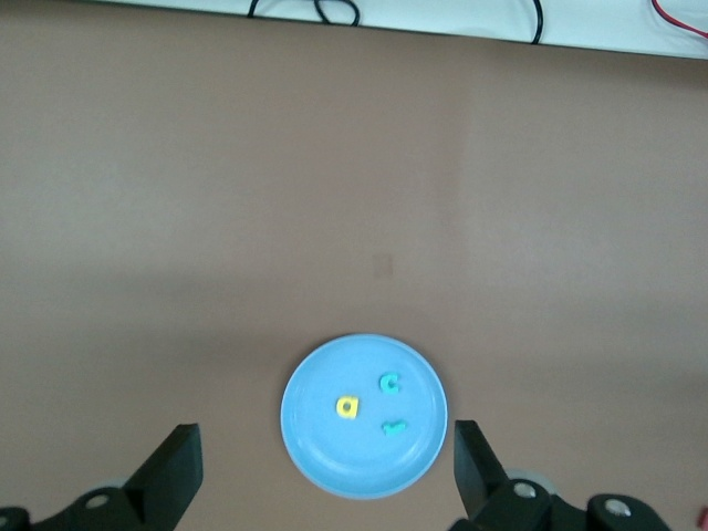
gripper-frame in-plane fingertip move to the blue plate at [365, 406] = 0.020 meters right, 0.137 meters down
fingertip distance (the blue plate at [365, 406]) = 0.379 meters
